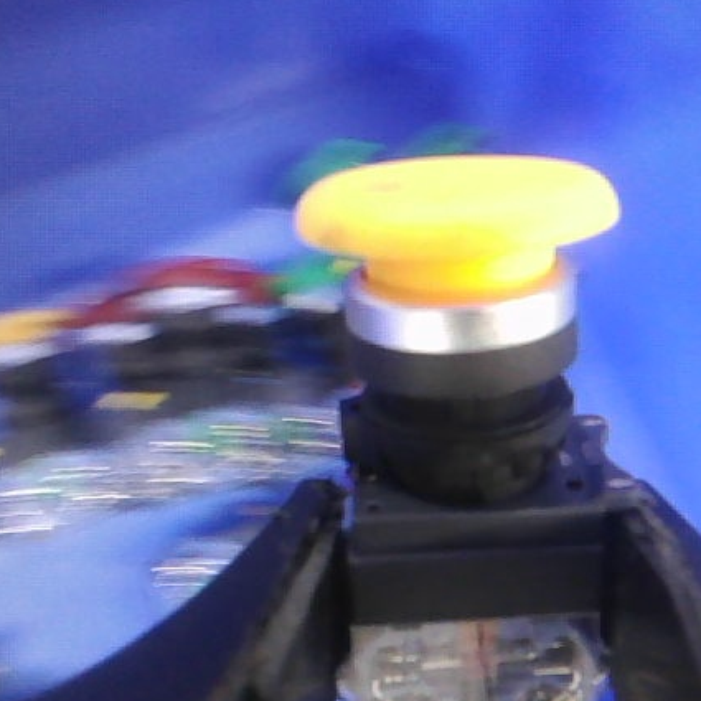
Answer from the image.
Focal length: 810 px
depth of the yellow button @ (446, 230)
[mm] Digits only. 89
